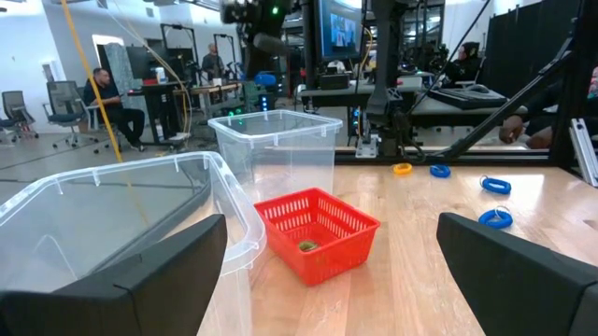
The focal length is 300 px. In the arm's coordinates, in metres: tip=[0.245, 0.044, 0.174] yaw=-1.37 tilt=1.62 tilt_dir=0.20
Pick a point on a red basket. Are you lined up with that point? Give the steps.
Red basket: at (318, 234)
Spot straight below the gripper: below the picture
Error right in the picture ≈ 0.000 m
Error up in the picture ≈ 0.294 m
Picture right, in the arm's axes = (cos(yaw), sin(yaw)) = (cos(-1.37), sin(-1.37)) = (0.199, -0.980)
Picture up, in the arm's axes = (-sin(yaw), cos(yaw)) = (0.980, 0.199)
Move = error right * picture right + error up * picture up = 0.000 * (0.199, -0.980) + 0.294 * (0.980, 0.199) = (0.288, 0.059) m
New position = tip + move = (0.245, 0.044) + (0.288, 0.059) = (0.533, 0.103) m
Distance to move = sqrt(0.288^2 + 0.059^2) = 0.294 m
Lined up (within 0.02 m)? 0.294 >= 0.02, so no
